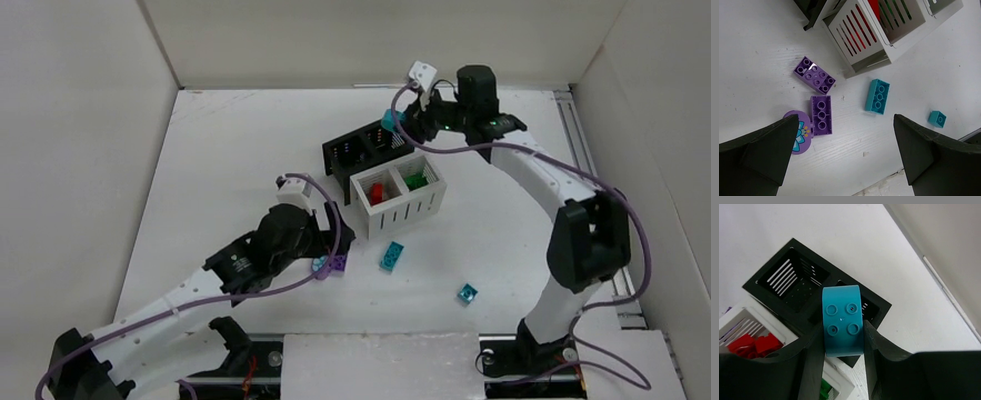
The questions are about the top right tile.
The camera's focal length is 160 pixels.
Question: the small teal brick @ (x=937, y=118), width
I need it in mm. A rough figure will do.
Answer: 40 mm

